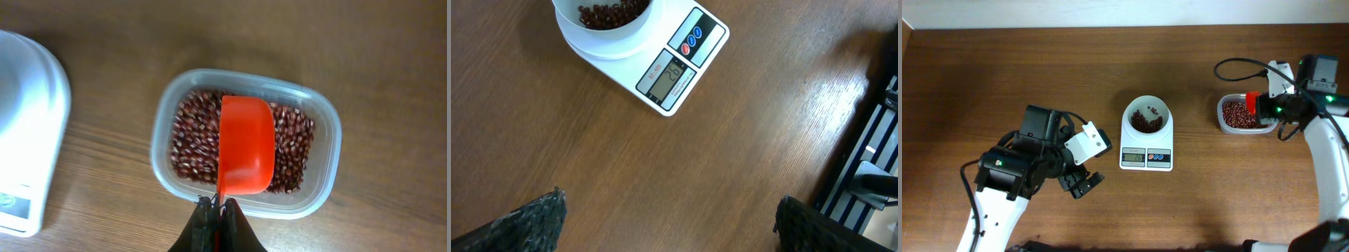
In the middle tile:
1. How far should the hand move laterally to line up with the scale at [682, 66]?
0.9cm right
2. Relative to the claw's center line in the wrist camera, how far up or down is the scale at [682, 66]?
0.9cm up
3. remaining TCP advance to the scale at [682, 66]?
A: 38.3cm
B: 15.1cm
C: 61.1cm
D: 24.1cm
D
